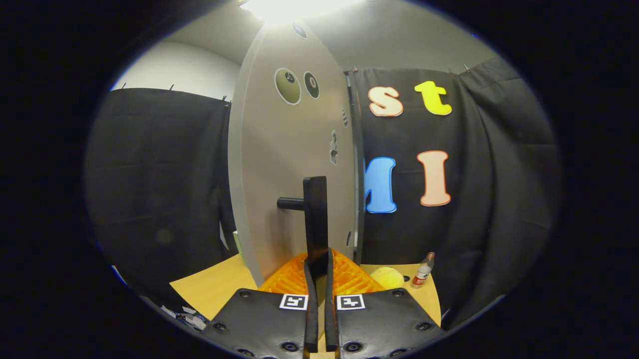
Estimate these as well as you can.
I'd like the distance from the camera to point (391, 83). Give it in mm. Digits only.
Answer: 691
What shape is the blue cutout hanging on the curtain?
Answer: It is shaped like a letter, with part of it hidden behind the grey panel.
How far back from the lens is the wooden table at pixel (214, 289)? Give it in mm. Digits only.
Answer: 470
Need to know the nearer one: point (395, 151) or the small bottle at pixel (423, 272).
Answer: small bottle at pixel (423, 272)
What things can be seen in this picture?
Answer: There is a grey panel with a black handle, a wooden table, a small bottle, a yellow object, black curtains, colourful letter cutouts and the gripper with its two marker tags.
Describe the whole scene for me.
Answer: A gripper with two dark jaws reaches toward a black handle on a tall grey panel that looks like a door. The panel stands on a light wooden surface with a few items beside it. Black curtains surround the area, and colourful letters hang on the one to the right.
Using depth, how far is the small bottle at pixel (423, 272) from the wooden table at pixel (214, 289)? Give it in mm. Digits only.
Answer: 905
